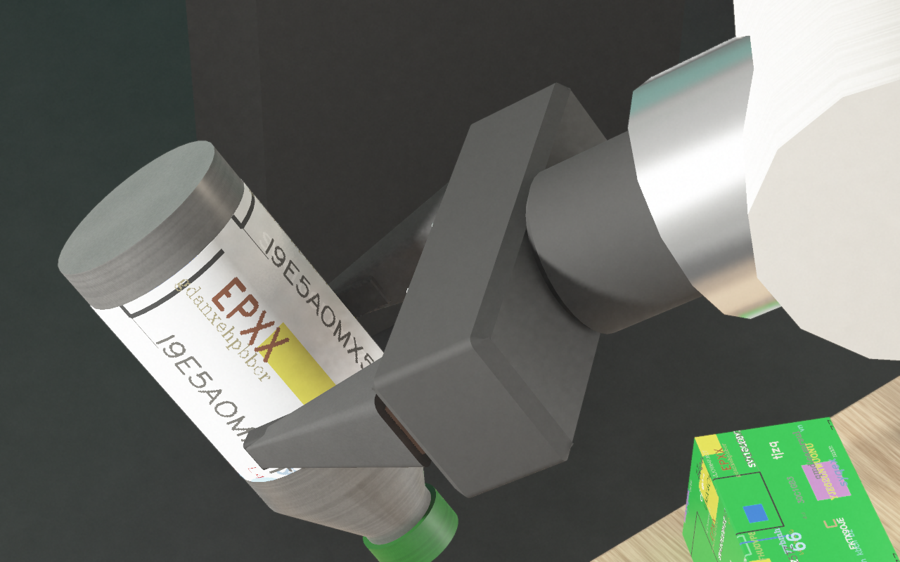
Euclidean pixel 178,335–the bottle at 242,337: 1.9 cm.
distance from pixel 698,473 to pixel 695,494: 1.6 cm.
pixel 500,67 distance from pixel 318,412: 178.2 cm.
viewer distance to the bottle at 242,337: 65.8 cm.
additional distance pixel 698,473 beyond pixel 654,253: 43.5 cm.
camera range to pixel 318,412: 64.2 cm.
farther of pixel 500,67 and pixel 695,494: Pixel 500,67.
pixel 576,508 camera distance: 232.9 cm.
